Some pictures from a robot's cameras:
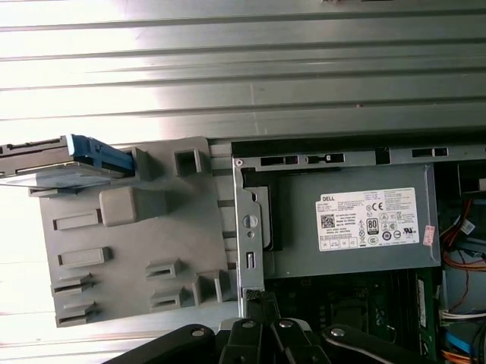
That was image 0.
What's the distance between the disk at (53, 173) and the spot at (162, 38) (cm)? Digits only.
23.3
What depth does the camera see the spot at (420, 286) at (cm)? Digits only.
34.5
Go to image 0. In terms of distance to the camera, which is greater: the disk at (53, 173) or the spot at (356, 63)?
spot at (356, 63)
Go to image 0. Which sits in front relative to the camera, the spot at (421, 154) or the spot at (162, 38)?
spot at (421, 154)
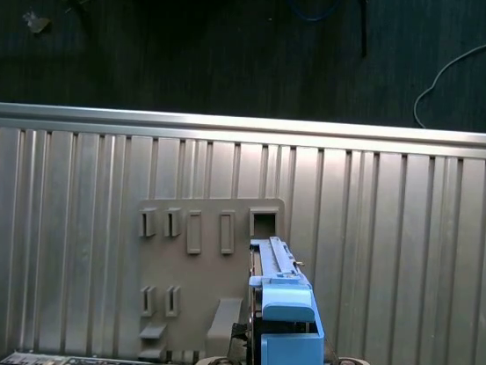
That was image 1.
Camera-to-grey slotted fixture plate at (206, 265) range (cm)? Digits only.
49.3
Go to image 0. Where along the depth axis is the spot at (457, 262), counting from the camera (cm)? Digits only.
34.2
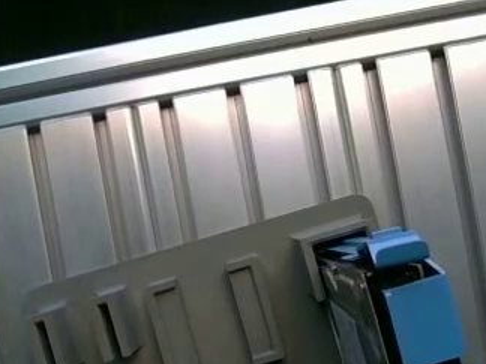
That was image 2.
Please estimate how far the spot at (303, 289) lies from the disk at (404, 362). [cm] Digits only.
15.3
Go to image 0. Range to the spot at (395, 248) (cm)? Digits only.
22.6
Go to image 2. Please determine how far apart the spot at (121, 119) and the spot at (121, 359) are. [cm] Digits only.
13.8
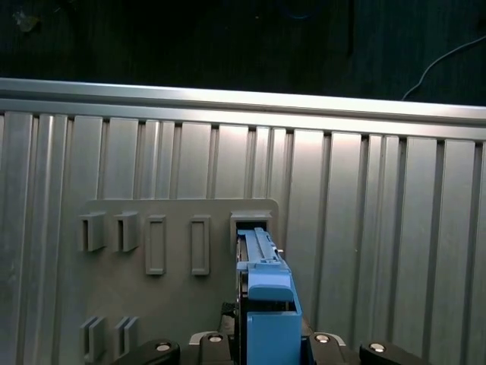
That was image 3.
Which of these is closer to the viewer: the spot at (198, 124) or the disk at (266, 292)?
disk at (266, 292)
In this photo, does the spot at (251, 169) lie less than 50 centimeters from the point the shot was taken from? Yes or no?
yes
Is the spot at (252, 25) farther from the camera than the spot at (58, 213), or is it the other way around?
spot at (252, 25)
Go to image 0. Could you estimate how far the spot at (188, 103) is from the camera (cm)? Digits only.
38.4
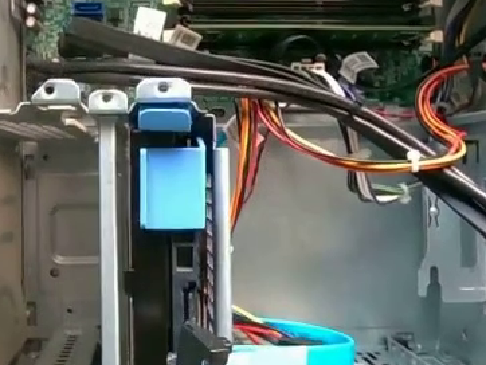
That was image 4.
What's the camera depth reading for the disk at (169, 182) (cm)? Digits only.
16.8
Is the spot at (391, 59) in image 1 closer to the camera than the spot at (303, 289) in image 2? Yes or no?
no
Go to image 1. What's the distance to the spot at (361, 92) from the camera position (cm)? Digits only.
130.0
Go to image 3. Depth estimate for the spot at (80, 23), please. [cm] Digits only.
116.4
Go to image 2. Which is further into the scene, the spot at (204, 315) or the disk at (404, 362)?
spot at (204, 315)
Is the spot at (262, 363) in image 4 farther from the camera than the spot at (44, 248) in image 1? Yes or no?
no
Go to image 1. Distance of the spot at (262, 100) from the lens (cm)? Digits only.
132.3
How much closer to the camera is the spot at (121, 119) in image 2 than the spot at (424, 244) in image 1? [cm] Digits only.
13.2
